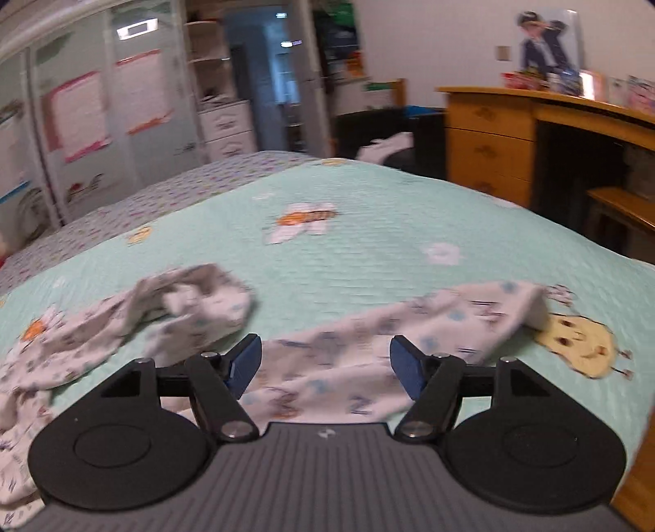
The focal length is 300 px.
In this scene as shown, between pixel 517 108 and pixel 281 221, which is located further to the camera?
pixel 517 108

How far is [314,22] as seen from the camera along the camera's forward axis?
2.10 m

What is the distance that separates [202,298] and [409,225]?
316 mm

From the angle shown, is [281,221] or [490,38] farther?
[490,38]

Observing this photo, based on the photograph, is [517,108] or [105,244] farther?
[517,108]

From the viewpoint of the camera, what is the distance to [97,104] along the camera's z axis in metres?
1.56

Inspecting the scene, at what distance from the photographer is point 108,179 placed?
1848 millimetres

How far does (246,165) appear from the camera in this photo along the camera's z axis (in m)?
1.17

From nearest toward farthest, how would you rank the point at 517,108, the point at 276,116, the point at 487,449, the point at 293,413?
the point at 487,449 → the point at 293,413 → the point at 517,108 → the point at 276,116

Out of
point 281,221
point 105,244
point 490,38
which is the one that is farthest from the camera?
point 490,38

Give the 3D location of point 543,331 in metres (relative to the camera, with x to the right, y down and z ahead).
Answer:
(0.196, 0.058, 0.225)

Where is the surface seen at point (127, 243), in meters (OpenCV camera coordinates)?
(-0.506, -0.063, 0.647)

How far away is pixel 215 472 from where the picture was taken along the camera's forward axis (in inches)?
1.75

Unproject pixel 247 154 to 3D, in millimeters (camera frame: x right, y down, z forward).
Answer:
(-395, -553, 1384)

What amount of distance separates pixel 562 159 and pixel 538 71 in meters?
0.58

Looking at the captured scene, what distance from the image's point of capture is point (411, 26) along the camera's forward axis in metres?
1.55

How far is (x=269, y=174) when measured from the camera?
95.2cm

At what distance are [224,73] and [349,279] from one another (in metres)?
2.84

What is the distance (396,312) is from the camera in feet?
0.80

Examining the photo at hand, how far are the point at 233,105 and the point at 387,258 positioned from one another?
7.627ft

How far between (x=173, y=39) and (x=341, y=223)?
7.922 ft

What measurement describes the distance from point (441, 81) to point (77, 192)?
2765 mm

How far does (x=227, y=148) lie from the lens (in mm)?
2240
